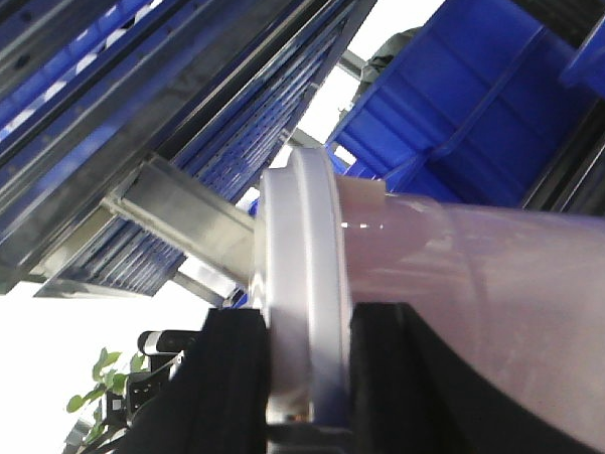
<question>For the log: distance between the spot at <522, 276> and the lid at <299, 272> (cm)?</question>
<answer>~6.9cm.</answer>
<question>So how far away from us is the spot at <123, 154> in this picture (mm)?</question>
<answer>~438mm.</answer>
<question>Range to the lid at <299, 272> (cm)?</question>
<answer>~11.6cm.</answer>
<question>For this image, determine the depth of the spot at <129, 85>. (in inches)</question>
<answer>~16.6in.</answer>
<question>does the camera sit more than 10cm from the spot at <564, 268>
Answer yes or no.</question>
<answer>Yes.</answer>
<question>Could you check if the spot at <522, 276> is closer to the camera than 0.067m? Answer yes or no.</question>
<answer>No.</answer>
